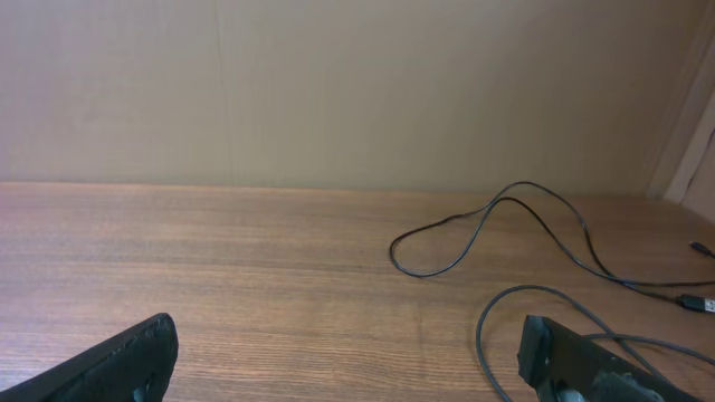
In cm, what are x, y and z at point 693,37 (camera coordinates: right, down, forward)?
(51.0, -24.4, 54.1)

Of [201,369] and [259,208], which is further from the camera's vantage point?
[259,208]

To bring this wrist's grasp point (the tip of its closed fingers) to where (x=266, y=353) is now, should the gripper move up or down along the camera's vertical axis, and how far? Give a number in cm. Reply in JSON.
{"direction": "down", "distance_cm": 10.0}

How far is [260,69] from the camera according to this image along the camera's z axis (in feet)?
1.870

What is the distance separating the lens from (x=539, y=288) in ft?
1.317

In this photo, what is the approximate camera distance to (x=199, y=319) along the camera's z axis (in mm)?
350

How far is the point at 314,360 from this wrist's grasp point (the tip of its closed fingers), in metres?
0.241

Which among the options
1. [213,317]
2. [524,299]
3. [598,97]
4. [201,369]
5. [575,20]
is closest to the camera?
[201,369]

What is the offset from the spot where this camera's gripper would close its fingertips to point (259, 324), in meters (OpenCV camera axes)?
(-0.090, 0.085, 0.252)

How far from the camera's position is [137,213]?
1.789 ft

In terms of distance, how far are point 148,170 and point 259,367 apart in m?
0.489

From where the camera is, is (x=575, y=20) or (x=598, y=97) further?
(x=598, y=97)

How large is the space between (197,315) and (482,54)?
1.731ft

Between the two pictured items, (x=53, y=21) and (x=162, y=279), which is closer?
(x=162, y=279)

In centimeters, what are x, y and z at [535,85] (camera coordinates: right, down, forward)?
(29.0, -18.3, 57.5)

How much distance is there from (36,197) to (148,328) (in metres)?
0.698

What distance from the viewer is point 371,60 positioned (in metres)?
0.562

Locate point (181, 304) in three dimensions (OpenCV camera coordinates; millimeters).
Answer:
(-176, 107, 368)

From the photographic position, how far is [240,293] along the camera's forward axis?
1.267 ft

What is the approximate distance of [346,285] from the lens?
1.322ft

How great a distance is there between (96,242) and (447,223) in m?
0.479

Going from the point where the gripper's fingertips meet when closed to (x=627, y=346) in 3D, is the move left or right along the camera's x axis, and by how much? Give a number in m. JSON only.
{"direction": "right", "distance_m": 0.251}

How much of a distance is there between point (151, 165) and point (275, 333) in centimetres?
45.7

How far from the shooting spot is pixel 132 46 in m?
0.557

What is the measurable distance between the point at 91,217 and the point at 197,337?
0.334 meters

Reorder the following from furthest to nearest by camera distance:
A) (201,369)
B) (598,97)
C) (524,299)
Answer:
1. (598,97)
2. (524,299)
3. (201,369)

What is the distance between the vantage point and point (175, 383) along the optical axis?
28.7cm
